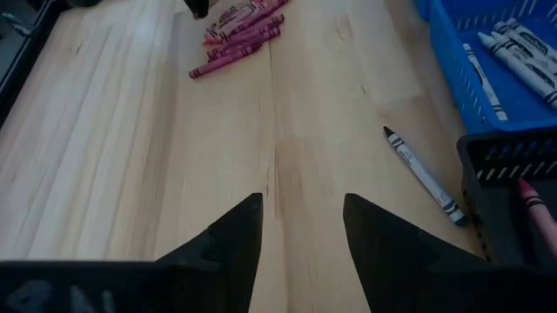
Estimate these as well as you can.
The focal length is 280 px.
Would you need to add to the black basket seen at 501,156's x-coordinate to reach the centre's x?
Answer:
No.
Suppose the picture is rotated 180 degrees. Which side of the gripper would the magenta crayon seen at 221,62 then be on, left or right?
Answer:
Right.
